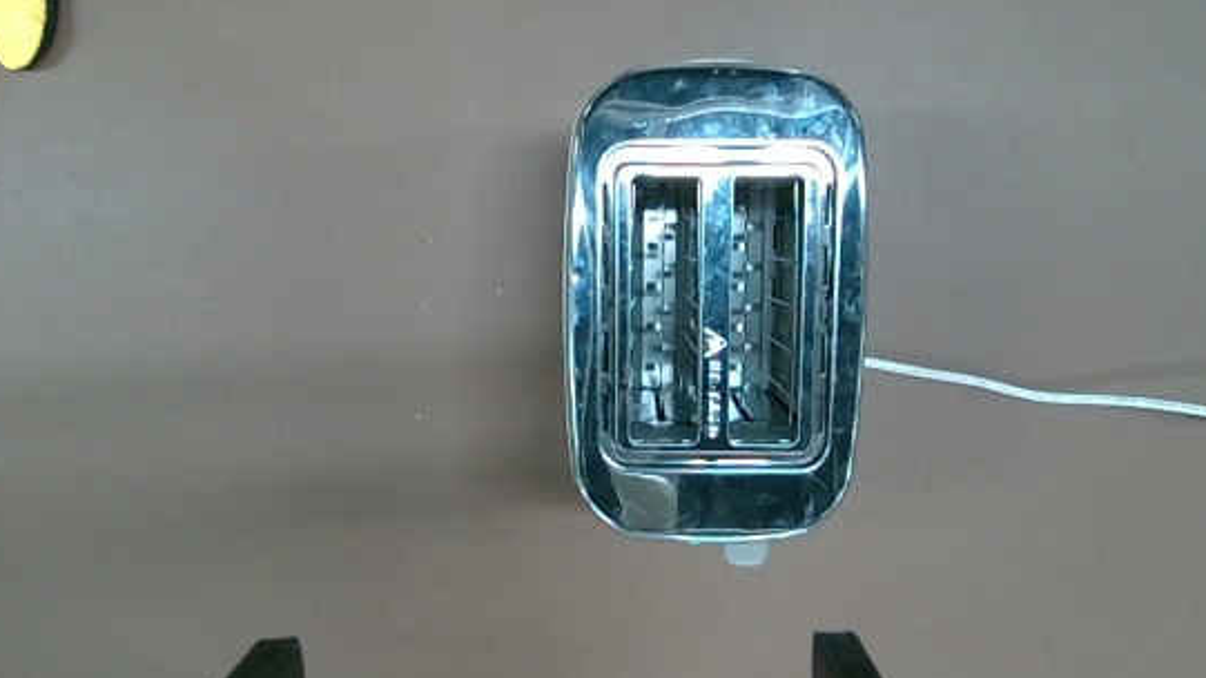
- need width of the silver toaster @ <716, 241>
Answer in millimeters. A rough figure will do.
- around 153 mm
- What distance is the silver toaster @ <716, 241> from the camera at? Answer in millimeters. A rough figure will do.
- around 440 mm
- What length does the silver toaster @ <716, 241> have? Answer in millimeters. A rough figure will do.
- around 247 mm
